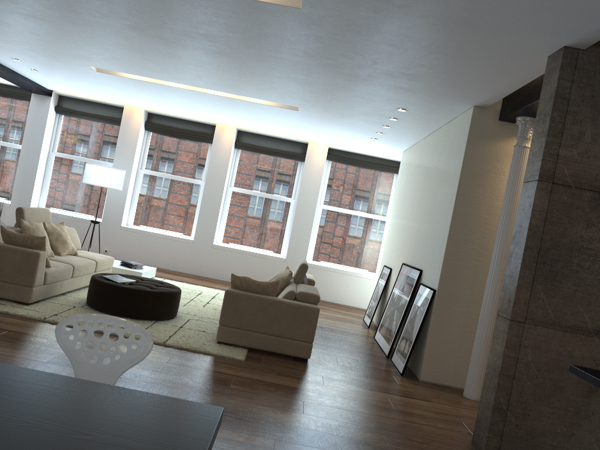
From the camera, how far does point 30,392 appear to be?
1.75 m

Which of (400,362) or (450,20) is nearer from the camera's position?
(450,20)

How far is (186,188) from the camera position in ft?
37.3

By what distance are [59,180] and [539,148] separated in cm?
981

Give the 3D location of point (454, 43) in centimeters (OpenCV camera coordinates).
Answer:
(119, -140, 439)

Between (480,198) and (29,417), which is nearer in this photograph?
(29,417)

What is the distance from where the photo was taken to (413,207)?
815 cm

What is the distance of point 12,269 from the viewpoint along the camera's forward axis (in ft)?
19.1

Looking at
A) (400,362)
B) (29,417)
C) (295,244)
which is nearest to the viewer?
(29,417)

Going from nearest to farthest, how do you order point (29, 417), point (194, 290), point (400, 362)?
point (29, 417) → point (400, 362) → point (194, 290)

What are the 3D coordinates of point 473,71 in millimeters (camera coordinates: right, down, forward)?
(1506, -1338, 4945)

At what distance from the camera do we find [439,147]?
7293mm

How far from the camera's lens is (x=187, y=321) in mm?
6634

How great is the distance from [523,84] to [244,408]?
3.63 m

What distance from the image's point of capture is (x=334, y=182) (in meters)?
11.4

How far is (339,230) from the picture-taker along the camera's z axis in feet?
37.4

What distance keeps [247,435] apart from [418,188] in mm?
5237

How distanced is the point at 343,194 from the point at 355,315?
8.70 feet

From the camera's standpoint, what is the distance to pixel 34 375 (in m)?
1.90

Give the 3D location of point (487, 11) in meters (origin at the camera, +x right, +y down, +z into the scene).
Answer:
(1.22, -1.39, 3.70)

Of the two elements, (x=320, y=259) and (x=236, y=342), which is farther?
(x=320, y=259)

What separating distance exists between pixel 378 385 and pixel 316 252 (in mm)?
5950

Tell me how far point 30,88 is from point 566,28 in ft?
31.4
